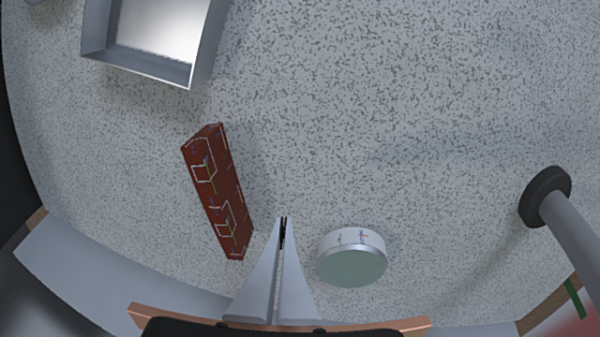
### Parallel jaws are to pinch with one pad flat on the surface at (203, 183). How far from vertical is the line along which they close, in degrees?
1

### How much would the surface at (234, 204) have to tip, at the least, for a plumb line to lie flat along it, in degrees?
0

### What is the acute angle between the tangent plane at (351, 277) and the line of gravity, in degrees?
90

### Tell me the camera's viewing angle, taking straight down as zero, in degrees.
32

